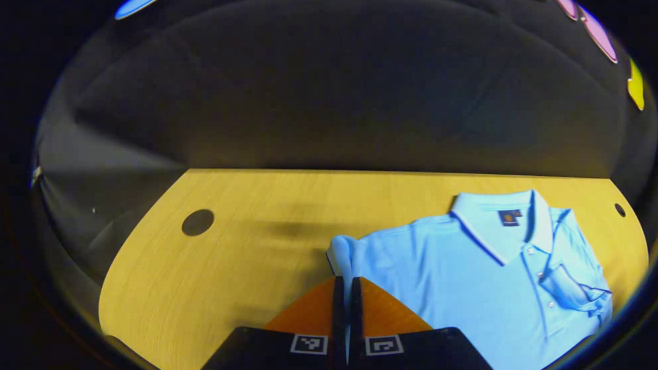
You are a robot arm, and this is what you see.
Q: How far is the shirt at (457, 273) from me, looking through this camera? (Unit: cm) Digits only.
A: 15.9
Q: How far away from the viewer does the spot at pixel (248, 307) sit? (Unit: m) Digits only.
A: 0.161
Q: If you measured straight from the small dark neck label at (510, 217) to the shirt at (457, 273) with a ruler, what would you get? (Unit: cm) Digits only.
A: 12.6
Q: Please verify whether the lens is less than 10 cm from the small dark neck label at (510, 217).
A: no
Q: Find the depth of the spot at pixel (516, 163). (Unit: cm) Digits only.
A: 22.7
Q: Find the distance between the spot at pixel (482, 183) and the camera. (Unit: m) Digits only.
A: 0.263
